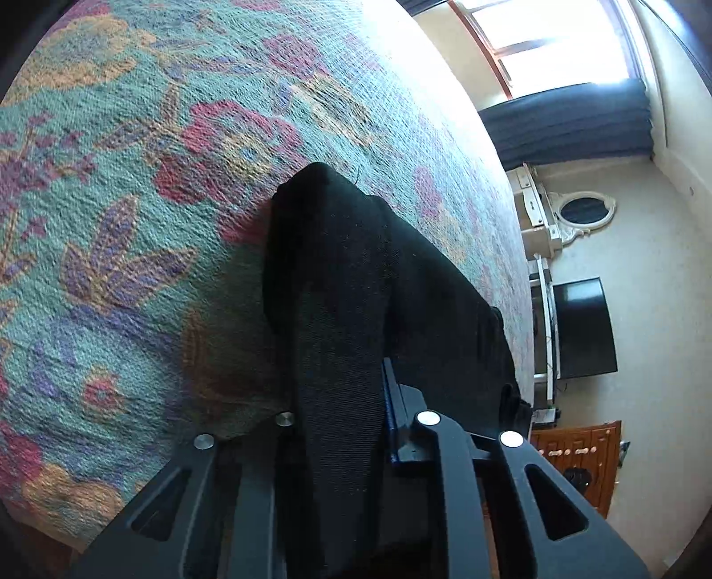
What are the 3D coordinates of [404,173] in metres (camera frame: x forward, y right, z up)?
(0.227, 0.044, 0.112)

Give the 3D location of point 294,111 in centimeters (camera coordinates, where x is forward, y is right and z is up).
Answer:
(13.1, -3.6, 10.8)

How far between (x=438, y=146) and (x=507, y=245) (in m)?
0.471

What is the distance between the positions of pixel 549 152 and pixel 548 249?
1364 millimetres

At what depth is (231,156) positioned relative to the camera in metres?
0.099

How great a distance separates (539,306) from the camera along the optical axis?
188.5 centimetres

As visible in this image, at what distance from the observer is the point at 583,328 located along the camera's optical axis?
152.6 centimetres

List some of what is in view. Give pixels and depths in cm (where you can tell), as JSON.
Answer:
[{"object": "oval mirror", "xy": [583, 212]}, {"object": "black TV", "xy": [583, 325], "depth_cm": 152.9}, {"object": "pants", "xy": [356, 276]}]

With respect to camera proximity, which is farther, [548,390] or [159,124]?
[548,390]

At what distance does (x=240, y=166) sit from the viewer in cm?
10.3

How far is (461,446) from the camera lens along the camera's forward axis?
6.6 cm

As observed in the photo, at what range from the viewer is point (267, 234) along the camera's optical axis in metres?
0.111

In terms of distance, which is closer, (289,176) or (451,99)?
(289,176)

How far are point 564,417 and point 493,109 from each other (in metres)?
3.105

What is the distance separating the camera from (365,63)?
219 mm

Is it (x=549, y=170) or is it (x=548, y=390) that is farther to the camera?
(x=549, y=170)

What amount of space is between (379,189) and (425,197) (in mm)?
88

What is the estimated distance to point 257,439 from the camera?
7.0 cm
